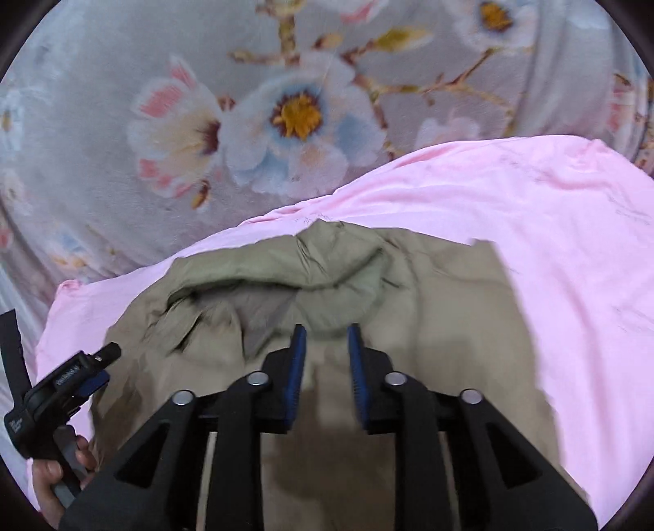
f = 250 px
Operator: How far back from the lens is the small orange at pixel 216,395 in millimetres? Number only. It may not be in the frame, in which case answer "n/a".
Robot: n/a
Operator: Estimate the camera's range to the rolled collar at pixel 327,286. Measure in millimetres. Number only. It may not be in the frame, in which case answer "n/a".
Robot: 213
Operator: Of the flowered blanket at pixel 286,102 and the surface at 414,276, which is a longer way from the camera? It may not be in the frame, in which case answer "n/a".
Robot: flowered blanket at pixel 286,102
